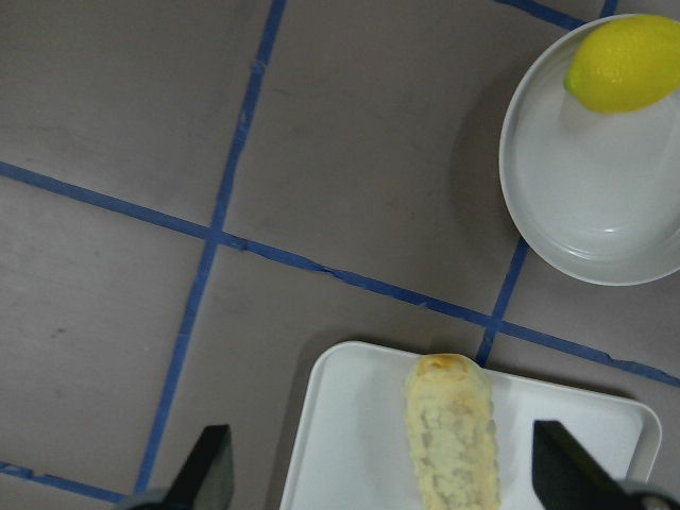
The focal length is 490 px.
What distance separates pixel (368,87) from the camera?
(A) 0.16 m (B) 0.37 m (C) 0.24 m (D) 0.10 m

(B) 0.37 m

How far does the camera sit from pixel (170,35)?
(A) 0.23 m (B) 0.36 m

(B) 0.36 m

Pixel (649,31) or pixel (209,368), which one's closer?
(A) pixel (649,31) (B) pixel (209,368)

(A) pixel (649,31)

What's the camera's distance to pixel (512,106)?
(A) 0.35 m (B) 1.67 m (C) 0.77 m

(A) 0.35 m

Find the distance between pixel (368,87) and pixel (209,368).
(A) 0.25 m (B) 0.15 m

(A) 0.25 m

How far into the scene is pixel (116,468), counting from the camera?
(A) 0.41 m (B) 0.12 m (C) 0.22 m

(A) 0.41 m

